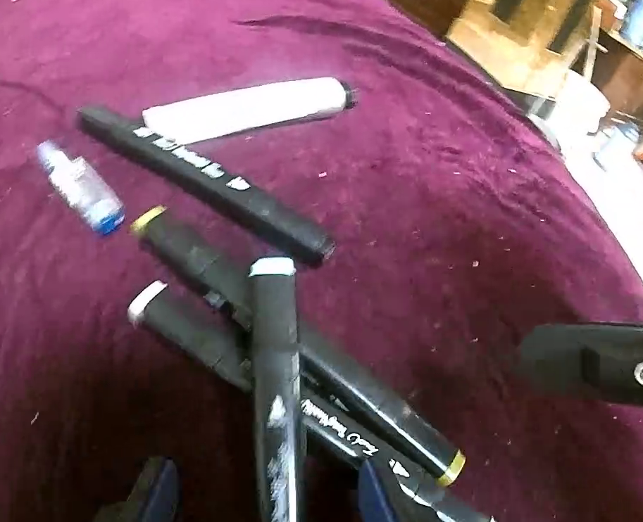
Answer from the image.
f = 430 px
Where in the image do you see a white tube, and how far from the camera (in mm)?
(x=248, y=111), 229 millimeters
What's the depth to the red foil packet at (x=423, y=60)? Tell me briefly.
I can't see the red foil packet here.
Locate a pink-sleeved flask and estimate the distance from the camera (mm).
I can't tell, because I don't see any pink-sleeved flask.
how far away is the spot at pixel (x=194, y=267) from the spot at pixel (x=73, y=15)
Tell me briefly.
Roughly 321 millimeters in a straight line.
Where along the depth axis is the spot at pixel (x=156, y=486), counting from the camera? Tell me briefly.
85 millimeters, roughly.
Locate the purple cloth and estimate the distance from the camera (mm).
(x=474, y=220), 236 millimeters
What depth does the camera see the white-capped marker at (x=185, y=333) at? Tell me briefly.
It's 144 millimeters away.
